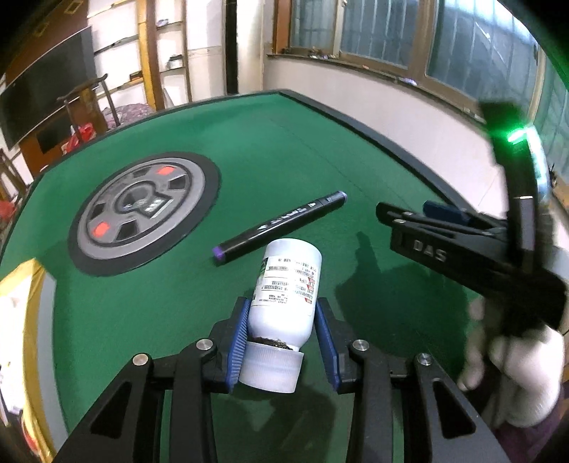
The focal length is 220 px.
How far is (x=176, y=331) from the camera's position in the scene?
14.3cm

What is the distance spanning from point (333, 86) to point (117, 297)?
1465mm

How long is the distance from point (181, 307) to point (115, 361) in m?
0.08

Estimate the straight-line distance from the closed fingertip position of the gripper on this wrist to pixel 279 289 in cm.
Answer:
2.9

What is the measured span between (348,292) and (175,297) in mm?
142

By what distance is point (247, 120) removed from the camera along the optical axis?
1.309ft

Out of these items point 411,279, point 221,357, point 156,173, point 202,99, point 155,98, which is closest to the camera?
point 221,357

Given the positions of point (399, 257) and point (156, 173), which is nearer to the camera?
point (399, 257)

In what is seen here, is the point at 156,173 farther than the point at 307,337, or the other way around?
the point at 156,173

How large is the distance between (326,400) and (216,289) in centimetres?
11.9

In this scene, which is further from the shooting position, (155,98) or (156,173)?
(155,98)

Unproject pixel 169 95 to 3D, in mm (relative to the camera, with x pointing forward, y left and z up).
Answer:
(1485, 1037, 1386)

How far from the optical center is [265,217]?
22.1 centimetres

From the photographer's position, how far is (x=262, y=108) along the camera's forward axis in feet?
1.50

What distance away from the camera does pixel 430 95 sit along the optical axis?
61.5 cm

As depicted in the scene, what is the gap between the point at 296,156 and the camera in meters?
0.30

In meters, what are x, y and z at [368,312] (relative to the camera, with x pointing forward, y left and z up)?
(0.160, -0.070, -0.053)

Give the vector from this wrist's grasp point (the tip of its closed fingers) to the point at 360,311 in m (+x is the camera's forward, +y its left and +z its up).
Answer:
(0.030, -0.063, -0.018)

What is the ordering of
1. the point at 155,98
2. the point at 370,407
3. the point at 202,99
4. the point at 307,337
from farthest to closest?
the point at 202,99 > the point at 155,98 > the point at 307,337 > the point at 370,407

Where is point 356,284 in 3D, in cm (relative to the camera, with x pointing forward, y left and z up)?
(17.6, -6.4, -3.3)

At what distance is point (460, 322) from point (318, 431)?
0.16 meters

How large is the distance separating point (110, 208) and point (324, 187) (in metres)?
0.28

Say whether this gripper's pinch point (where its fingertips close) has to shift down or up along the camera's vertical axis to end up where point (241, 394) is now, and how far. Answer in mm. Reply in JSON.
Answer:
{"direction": "down", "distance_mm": 64}

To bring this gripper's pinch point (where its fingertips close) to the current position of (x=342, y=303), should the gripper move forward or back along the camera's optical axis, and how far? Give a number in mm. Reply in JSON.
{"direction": "forward", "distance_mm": 34}

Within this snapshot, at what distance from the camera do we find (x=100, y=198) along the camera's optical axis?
237mm

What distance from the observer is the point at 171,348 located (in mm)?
134

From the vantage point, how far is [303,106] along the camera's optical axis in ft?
1.60
